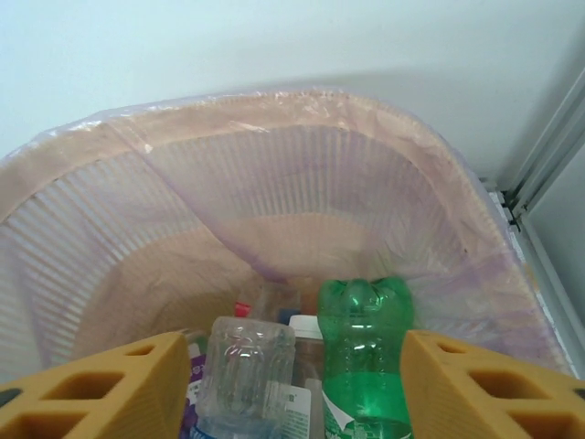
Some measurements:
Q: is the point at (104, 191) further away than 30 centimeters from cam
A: nope
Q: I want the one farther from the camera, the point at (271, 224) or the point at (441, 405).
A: point at (271, 224)
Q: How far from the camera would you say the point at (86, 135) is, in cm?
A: 20.2
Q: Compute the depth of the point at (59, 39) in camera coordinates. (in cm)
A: 34.7
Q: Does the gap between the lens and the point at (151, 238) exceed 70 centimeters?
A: nope
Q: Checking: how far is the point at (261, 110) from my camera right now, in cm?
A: 21.5
